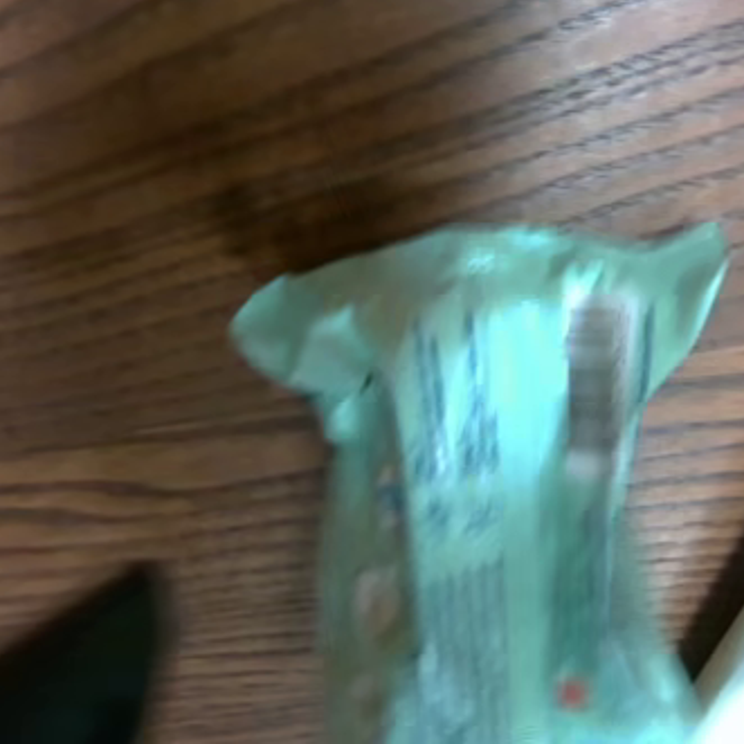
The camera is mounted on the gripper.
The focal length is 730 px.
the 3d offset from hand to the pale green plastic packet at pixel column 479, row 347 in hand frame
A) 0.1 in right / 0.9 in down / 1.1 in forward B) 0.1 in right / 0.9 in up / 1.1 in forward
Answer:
B
